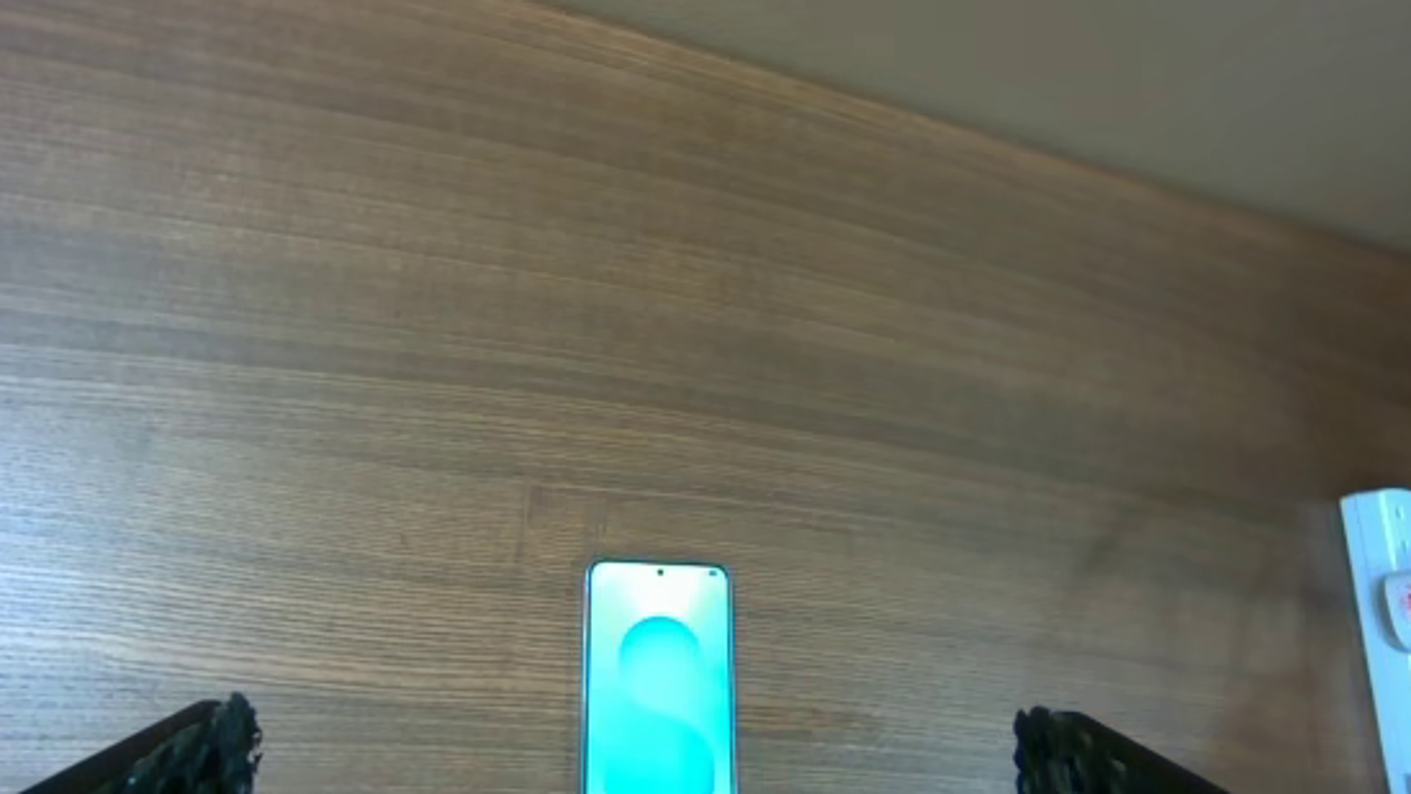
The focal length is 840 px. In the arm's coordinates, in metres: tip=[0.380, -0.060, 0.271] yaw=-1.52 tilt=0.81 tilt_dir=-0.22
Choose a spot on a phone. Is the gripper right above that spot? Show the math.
Phone: pixel (656, 692)
Spot straight below the gripper: (463, 730)
Error right in the picture: about 0.084 m
Error up in the picture: about 0.018 m
Picture right, in the arm's axes = (cos(yaw), sin(yaw)) = (cos(-1.52), sin(-1.52)) = (0.051, -0.999)
Picture up, in the arm's axes = (-sin(yaw), cos(yaw)) = (0.999, 0.051)
Move = error right * picture right + error up * picture up = 0.084 * (0.051, -0.999) + 0.018 * (0.999, 0.051) = (0.022, -0.083) m
New position = tip + move = (0.380, -0.060) + (0.022, -0.083) = (0.402, -0.143) m
Length of the move = sqrt(0.022^2 + (-0.083)^2) = 0.086 m
Lined up (within 0.02 m)? 0.086 >= 0.02, so no
